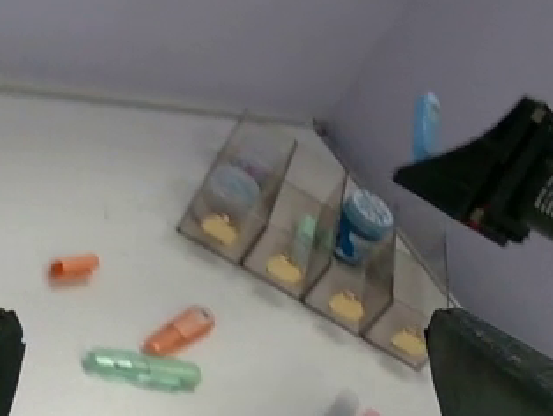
Question: Range to pixel x=25, y=226? Tell me briefly.
Answer: Around 24.5 inches.

Question: How far does the camera sit from pixel x=196, y=226? Tell me briefly.
Answer: About 28.7 inches.

Question: Less than 40 inches between the lens and pixel x=145, y=212? True or false?
Answer: true

Question: please estimate depth for pixel x=479, y=291
Tell me briefly.
Answer: Roughly 37.9 inches from the viewpoint.

Question: What depth would a depth sensor at the camera report for pixel x=99, y=156? Tell me briefly.
Answer: 29.9 inches from the camera.

Question: So how far away from us is pixel x=277, y=399 in this picture? Tell me briefly.
Answer: Approximately 24.7 inches.

Question: I want to know how far pixel x=2, y=97 is from the camera. Tell me briefly.
Answer: Maybe 29.4 inches.

